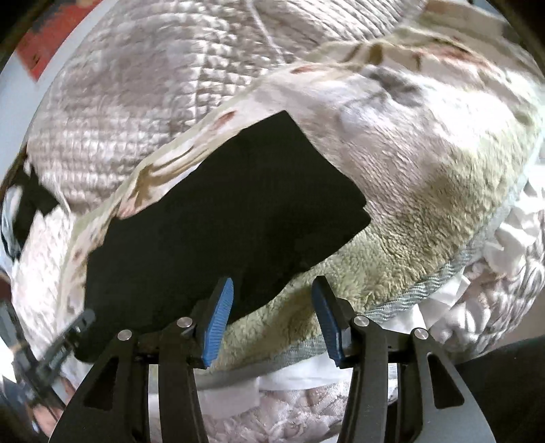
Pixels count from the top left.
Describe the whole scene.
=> A folded black cloth item lies on a patterned, beige and greenish textile, which rests over a shiny pale quilted cover. Black gripper fingers, some with blue parts, reach in from the bottom edge. More dark material shows at the left edge and the lower right corner.
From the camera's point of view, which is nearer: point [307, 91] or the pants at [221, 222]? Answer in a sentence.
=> For point [307, 91] versus the pants at [221, 222], closer to the camera is the pants at [221, 222].
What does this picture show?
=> It shows a gripper in front of a folded black piece of fabric lying on layered, quilted covers.
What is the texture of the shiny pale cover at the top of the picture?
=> It has a puffy, quilted texture with stitched lines and wrinkles.
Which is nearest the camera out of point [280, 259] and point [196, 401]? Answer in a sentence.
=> Looking at point [280, 259] and point [196, 401], what sits nearer the lens is point [196, 401].
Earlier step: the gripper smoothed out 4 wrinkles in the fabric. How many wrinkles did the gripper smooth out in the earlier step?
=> The gripper smoothed out 4 wrinkles.
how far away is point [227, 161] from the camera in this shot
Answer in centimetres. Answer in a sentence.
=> Point [227, 161] lies at roughly 19.8 cm from the camera.
